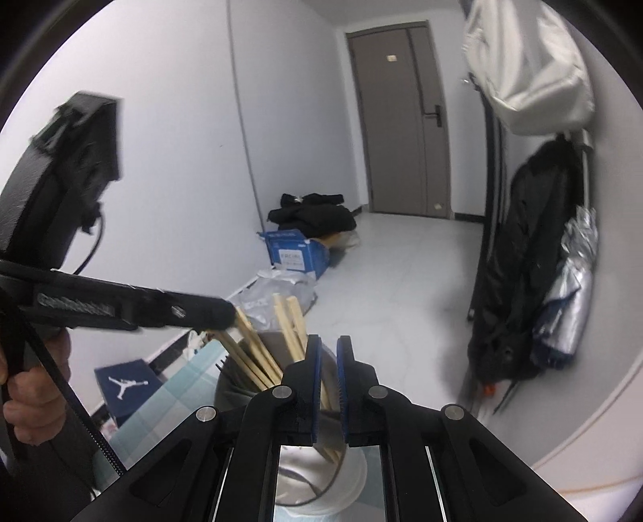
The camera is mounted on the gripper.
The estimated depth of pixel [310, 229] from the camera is 1.3 m.
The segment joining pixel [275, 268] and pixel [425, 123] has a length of 1.8 m.
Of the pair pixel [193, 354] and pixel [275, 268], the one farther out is pixel [275, 268].
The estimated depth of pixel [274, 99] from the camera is 1.3 m.
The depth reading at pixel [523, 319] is 0.3 m.
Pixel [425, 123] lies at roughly 1.8 m from the camera.
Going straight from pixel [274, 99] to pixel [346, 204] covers 1.2 m.
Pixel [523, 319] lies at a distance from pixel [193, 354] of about 1.0 m.
